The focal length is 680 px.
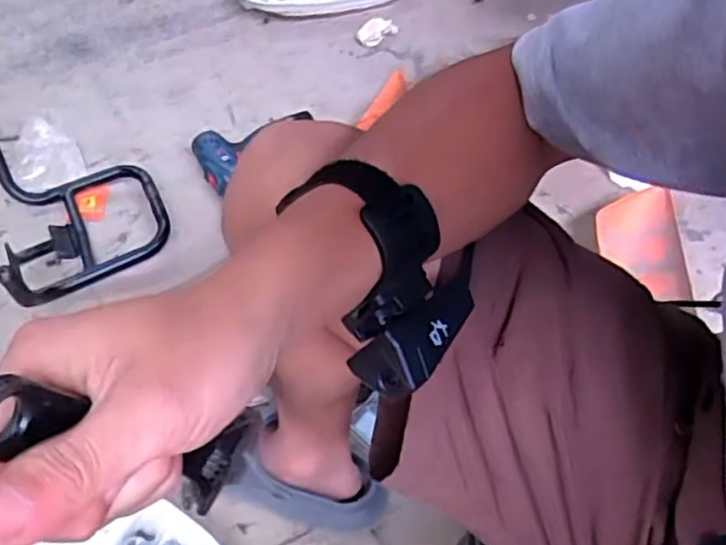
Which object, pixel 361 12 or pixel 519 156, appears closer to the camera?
pixel 519 156

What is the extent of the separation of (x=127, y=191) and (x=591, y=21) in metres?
0.761

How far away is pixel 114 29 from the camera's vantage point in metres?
1.170

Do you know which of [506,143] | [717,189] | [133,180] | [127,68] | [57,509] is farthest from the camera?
[127,68]

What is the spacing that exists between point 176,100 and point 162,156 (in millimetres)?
149

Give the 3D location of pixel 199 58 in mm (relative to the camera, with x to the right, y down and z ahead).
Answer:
(-291, -373, 1167)

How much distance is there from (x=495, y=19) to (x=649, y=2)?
113.5 cm

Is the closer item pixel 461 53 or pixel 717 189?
pixel 717 189

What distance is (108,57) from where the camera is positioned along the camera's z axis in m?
1.117

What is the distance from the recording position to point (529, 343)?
15.04 inches

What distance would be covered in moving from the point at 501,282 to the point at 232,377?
21.6cm

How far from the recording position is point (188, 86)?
112.9 cm

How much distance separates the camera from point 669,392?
0.406 metres

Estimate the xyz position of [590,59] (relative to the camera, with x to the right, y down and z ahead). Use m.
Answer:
(0.101, -0.096, 0.319)

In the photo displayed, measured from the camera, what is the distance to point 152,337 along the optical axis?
203 mm

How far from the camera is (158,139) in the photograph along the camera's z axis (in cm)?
101.9

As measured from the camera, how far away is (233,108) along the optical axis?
1.096m

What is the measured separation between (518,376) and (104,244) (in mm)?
678

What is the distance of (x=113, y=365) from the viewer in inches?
7.68

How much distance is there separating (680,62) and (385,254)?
142 millimetres

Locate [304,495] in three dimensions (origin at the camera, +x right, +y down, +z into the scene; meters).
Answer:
(-0.062, 0.225, 0.680)

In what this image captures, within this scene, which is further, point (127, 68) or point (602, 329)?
point (127, 68)

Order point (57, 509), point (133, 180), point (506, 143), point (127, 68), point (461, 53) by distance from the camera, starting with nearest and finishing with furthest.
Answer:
point (57, 509) → point (506, 143) → point (133, 180) → point (127, 68) → point (461, 53)
